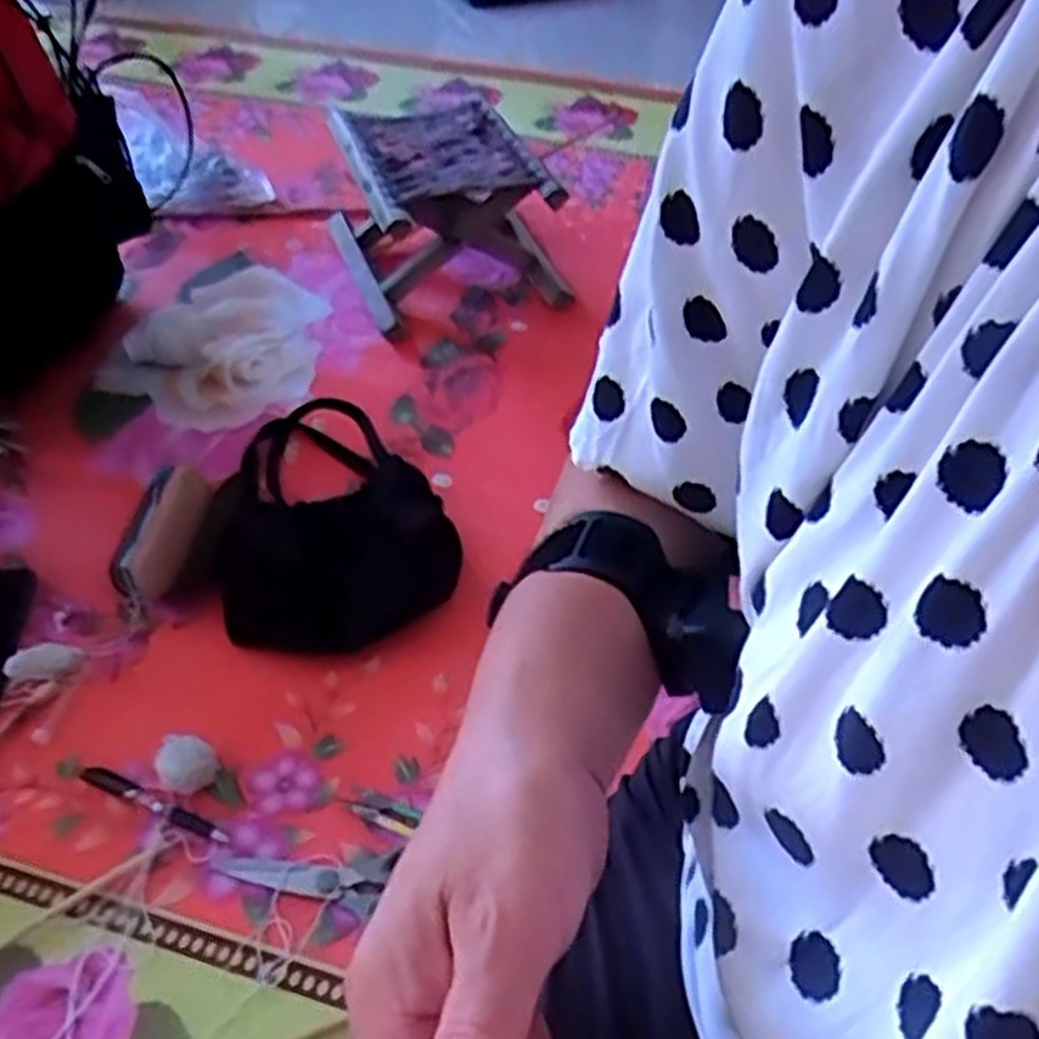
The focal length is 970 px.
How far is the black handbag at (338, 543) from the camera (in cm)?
95.0
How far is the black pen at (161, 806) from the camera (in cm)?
76.2
